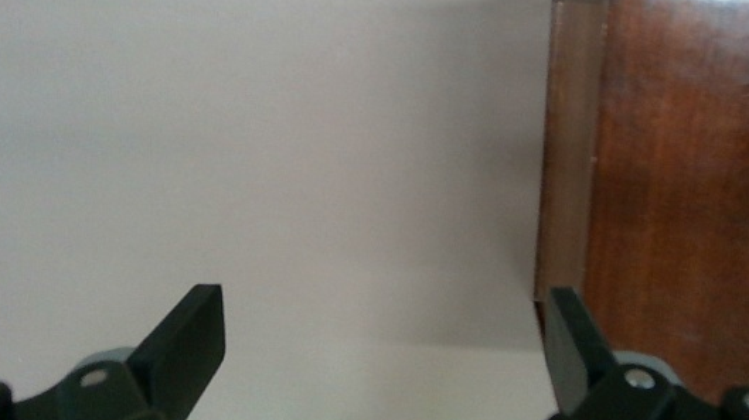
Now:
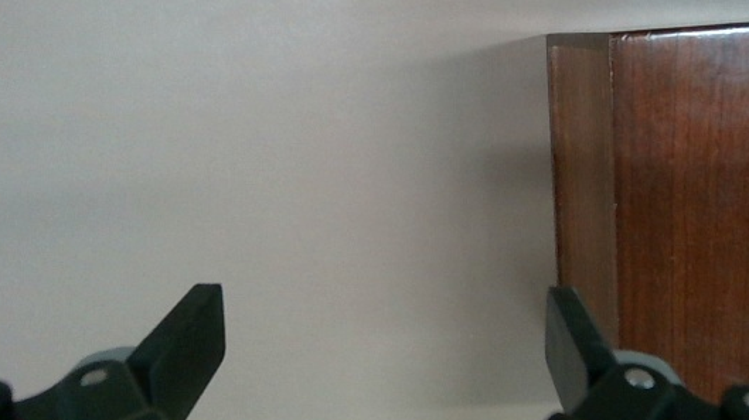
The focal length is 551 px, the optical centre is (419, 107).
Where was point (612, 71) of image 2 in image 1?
[606, 24]
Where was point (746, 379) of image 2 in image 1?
[702, 341]
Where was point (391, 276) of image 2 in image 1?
[376, 214]
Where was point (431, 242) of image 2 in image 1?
[418, 185]
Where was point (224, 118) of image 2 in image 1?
[226, 43]
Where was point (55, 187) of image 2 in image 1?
[59, 96]
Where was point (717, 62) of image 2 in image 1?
[713, 26]
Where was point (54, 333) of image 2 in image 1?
[52, 234]
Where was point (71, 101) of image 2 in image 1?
[78, 12]
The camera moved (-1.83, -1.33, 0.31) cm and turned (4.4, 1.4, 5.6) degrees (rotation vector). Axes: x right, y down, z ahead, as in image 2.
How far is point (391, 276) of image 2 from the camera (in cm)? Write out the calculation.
Same point in image 1: (376, 214)
Lens distortion: small
Corrected for the turn = (376, 214) rotated by (-4.4, -1.4, -5.6) degrees = (374, 263)
Disparity in x = 374 − 391 = -17 px
Pixels from centre = 374 − 419 = -45 px
Depth = (focal length × move right − pixels from centre × move ahead) / disparity = (551 × (-1.83) − (-45) × 0.31) / (-17) = (-1008.33 − (-13.95)) / (-17) = -994.38 / (-17) = 58.5 cm
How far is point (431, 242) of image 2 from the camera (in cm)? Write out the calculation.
Same point in image 1: (418, 185)
Lens distortion: small
Corrected for the turn = (418, 185) rotated by (-4.4, -1.4, -5.6) degrees = (414, 229)
Disparity in x = 414 − 431 = -17 px
Pixels from centre = 414 − 419 = -5 px
Depth = (focal length × move right − pixels from centre × move ahead) / disparity = (551 × (-1.83) − (-5) × 0.31) / (-17) = (-1008.33 − (-1.55)) / (-17) = -1006.78 / (-17) = 59.2 cm
